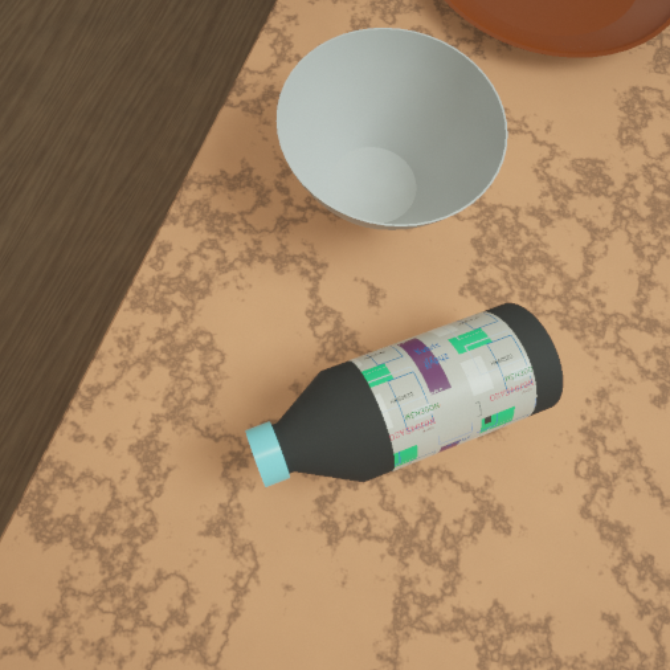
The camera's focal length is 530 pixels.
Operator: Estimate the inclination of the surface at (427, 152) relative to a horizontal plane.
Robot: 57 degrees.
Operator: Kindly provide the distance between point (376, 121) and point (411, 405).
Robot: 19 cm.
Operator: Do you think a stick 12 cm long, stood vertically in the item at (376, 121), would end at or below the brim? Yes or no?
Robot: No.
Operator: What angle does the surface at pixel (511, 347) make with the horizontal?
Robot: 7 degrees.
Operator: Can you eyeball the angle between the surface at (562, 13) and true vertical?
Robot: 90 degrees.
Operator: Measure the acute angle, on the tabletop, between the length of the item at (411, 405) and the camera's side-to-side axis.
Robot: 22 degrees.
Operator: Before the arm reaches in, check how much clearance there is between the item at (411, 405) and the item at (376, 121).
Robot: 5 cm.
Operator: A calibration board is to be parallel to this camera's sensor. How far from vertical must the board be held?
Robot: 72 degrees.
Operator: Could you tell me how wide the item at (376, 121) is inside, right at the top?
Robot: 12 cm.
